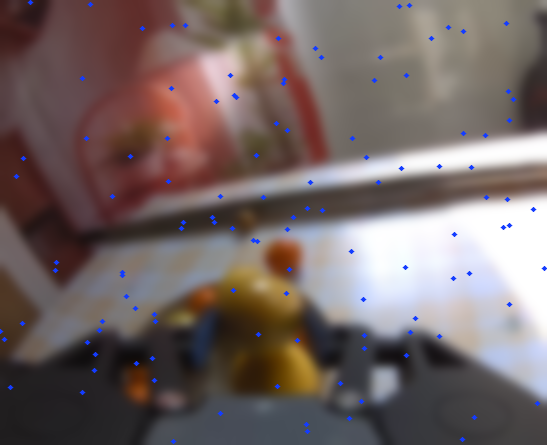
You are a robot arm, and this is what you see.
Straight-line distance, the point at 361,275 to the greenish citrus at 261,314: 17.1 cm.
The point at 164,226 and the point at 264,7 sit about 94.5 cm from each other.
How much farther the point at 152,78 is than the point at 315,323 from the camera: 74.2 cm.
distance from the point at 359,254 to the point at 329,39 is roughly 121.5 cm
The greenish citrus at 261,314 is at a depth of 12.8 cm.
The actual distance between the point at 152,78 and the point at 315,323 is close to 99.3 cm.
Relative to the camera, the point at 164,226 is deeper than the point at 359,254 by 19.9 cm.
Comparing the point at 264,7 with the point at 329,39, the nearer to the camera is the point at 264,7.
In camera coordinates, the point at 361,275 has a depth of 27.4 cm.
